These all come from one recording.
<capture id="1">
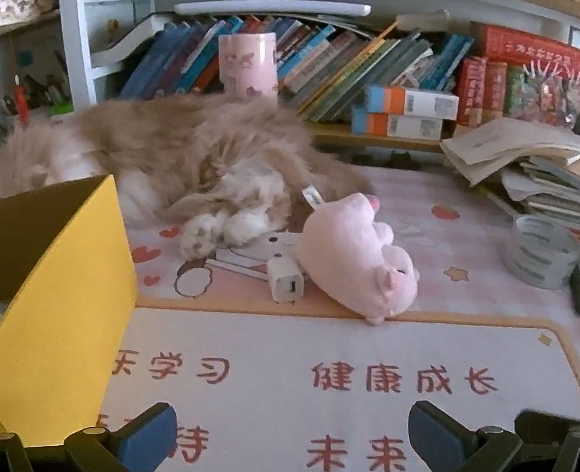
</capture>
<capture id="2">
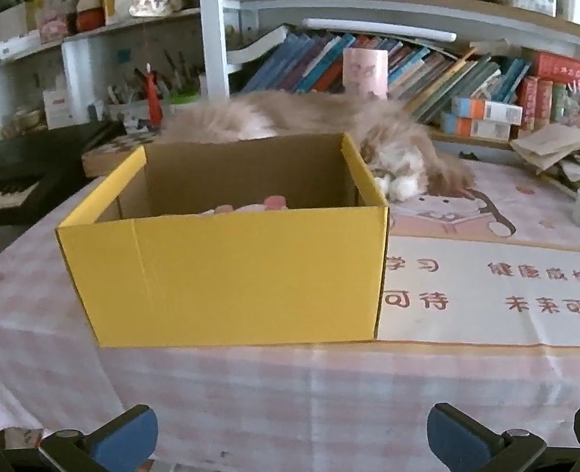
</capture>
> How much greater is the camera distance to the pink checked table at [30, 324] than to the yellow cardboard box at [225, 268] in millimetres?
71
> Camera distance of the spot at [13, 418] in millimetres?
485
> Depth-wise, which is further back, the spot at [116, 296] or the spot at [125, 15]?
spot at [125, 15]
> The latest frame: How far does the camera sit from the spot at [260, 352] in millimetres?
325
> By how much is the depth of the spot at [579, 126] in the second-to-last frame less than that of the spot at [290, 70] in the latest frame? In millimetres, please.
301
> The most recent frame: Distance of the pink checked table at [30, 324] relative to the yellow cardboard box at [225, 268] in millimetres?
241
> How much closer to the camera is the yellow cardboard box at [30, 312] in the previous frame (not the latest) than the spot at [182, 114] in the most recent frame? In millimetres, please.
429
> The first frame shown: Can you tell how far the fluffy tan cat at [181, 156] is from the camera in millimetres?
475
